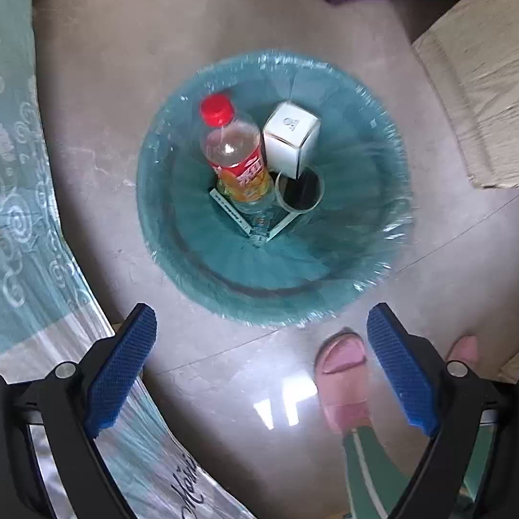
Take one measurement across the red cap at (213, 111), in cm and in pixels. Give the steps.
True span ≈ 3.1 cm
Edge pixels: (201, 117), (232, 103)
Span in pixels = √((232 − 201)² + (117 − 103)²) = 34 px
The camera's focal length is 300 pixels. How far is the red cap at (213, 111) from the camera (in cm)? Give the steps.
Distance from the camera = focal length × true span / span in pixels = 300 × 3.1 / 34 = 27.4 cm
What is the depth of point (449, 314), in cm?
55.5
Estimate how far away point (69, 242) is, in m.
0.479
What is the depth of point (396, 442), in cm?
58.7
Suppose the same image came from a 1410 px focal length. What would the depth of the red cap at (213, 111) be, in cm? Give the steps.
Distance from the camera = focal length × true span / span in pixels = 1410 × 3.1 / 34 = 128.6 cm
